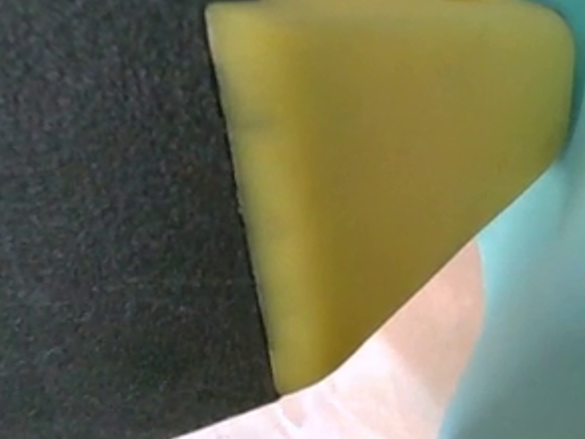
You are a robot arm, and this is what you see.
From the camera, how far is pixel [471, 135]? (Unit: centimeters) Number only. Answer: 6.8
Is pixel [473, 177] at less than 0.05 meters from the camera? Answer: No.
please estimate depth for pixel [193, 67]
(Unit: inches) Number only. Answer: 2.1
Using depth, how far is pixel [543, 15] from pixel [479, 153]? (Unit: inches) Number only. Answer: 0.6
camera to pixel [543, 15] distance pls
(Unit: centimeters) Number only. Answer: 7.2
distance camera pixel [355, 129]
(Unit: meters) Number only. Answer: 0.059
